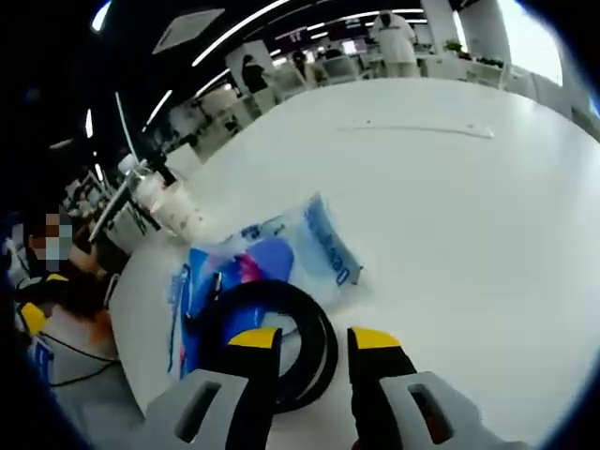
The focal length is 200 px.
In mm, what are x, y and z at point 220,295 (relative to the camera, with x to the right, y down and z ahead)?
(-70, 49, 142)

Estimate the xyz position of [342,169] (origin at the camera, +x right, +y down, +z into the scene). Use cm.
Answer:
(4.3, -8.4, 24.6)

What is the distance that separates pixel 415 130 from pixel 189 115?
4.97 meters

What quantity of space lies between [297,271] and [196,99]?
5.04 meters

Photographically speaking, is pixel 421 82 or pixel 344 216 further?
pixel 421 82

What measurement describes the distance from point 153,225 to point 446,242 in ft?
1.80

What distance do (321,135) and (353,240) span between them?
259 millimetres

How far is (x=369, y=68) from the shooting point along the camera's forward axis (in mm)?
1914

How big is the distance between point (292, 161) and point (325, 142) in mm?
70

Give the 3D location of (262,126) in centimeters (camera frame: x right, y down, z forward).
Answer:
(-15.6, -35.7, 57.5)

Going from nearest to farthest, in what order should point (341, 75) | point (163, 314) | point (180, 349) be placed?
point (180, 349), point (163, 314), point (341, 75)

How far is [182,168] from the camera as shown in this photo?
1.43 m

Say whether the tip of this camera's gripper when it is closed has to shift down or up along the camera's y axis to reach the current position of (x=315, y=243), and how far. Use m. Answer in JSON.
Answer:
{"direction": "up", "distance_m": 0.048}

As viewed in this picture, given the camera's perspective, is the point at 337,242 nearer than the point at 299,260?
Yes

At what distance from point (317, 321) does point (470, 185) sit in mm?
202

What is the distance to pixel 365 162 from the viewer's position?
238 mm

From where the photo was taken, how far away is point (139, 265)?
1.029 ft

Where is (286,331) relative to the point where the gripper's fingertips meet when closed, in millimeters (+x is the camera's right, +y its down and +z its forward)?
(-28, 15, 3)

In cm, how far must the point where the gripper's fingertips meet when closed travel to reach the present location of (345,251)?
4.6

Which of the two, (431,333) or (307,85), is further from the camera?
(307,85)

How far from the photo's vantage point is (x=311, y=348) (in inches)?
4.22

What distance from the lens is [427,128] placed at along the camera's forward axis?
9.82 inches

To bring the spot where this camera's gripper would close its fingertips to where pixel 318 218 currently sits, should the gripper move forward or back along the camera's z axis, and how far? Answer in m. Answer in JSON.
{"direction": "forward", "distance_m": 0.044}

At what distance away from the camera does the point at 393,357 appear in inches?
2.68

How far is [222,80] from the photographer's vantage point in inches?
121.81

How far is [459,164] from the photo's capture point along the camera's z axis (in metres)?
0.18

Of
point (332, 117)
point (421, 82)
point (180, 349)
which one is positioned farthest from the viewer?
point (421, 82)
